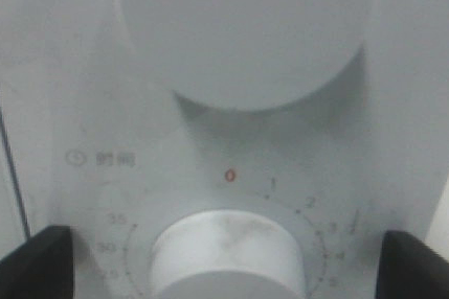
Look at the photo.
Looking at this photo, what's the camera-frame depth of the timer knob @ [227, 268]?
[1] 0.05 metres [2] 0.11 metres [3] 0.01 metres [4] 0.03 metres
2
